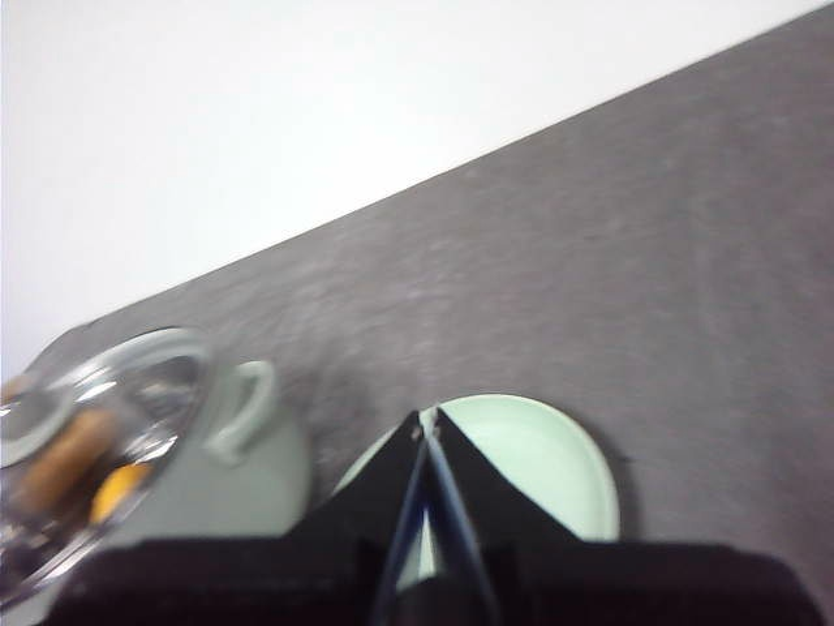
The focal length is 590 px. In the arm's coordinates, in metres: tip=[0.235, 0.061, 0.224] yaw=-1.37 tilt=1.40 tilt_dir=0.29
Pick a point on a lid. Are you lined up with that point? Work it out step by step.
Lid: pixel (87, 436)
Where the gripper would land, going straight down: below the image
Offset right in the image ~ -0.355 m
Offset up in the image ~ 0.252 m
Image right, in the arm's axes = (cos(yaw), sin(yaw)) = (cos(-1.37), sin(-1.37)) = (0.199, -0.980)
Image up, in the arm's axes = (-sin(yaw), cos(yaw)) = (0.980, 0.199)
Move = offset right * image right + offset up * image up = -0.355 * (0.199, -0.980) + 0.252 * (0.980, 0.199) = (0.176, 0.398) m
Target = tip + move = (0.235, 0.061) + (0.176, 0.398) = (0.411, 0.459) m
Distance to move = sqrt(0.176**2 + 0.398**2) = 0.435 m
Lined up (within 0.02 m)? 0.435 >= 0.02, so no
